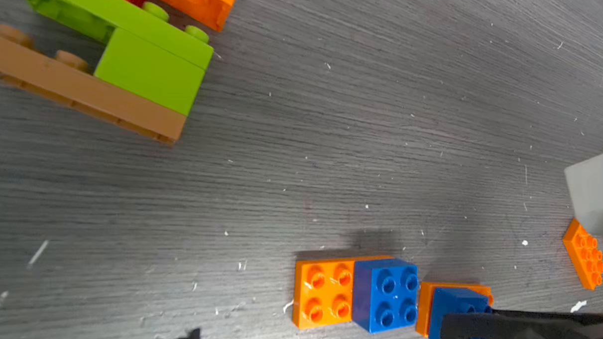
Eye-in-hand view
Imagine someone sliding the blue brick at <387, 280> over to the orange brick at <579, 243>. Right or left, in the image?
right

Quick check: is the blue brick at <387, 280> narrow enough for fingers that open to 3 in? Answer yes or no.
yes

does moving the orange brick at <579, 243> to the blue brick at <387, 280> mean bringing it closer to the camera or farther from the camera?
closer

